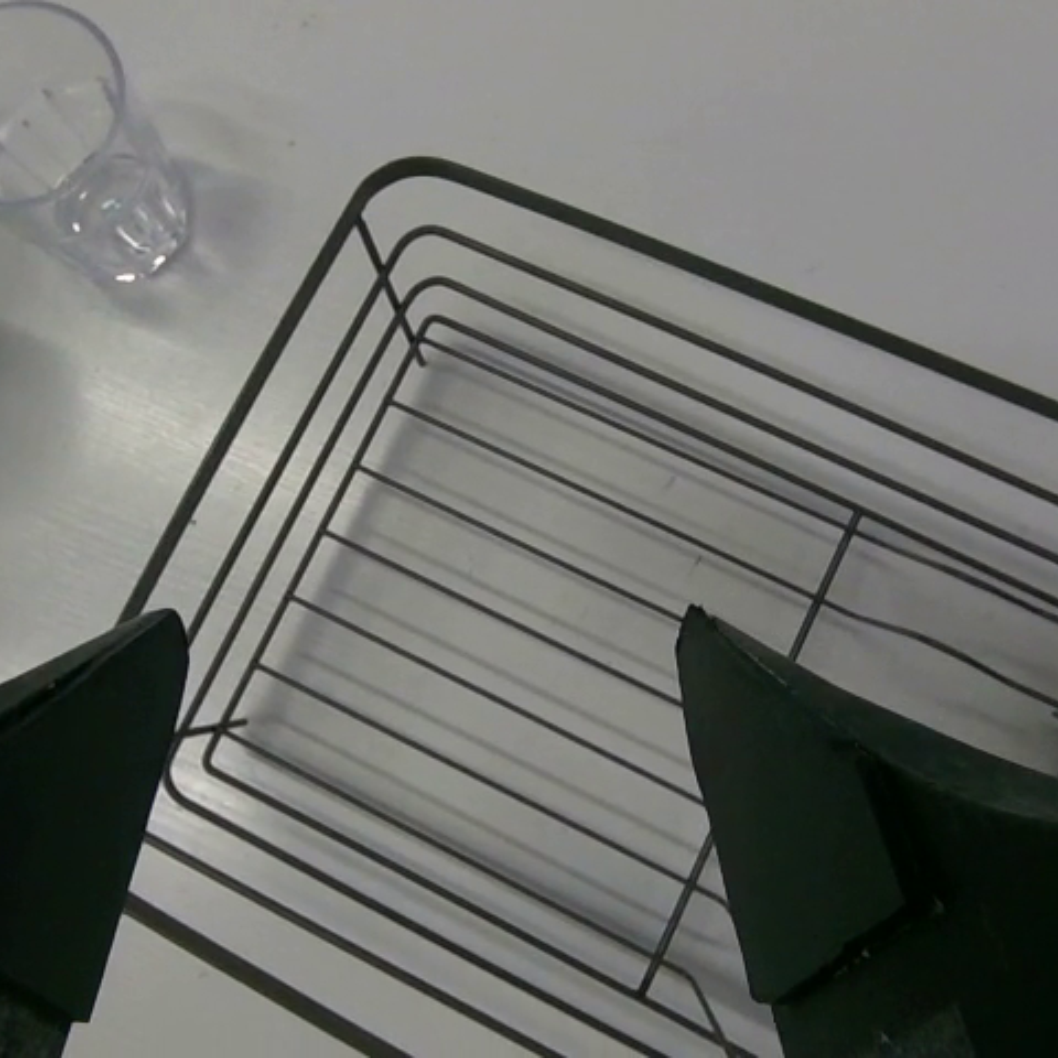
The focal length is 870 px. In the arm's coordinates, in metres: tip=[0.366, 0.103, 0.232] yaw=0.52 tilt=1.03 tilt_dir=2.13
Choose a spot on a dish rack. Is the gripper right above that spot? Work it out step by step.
Dish rack: pixel (521, 430)
Spot straight below the gripper: (488, 649)
Offset right in the image ≈ 0.015 m
Offset up in the image ≈ 0.094 m
Image right, in the arm's axes = (cos(yaw), sin(yaw)) = (cos(0.52), sin(0.52)) = (0.868, 0.497)
Image up, in the arm's axes = (-sin(yaw), cos(yaw)) = (-0.497, 0.868)
Move = offset right · image right + offset up · image up = 0.015 · (0.868, 0.497) + 0.094 · (-0.497, 0.868) = (-0.034, 0.089) m
New position = tip + move = (0.366, 0.103) + (-0.034, 0.089) = (0.332, 0.192) m
Distance to move = √((-0.034)² + 0.089²) = 0.095 m
Lined up (within 0.02 m)? 0.095 ≥ 0.02, so no
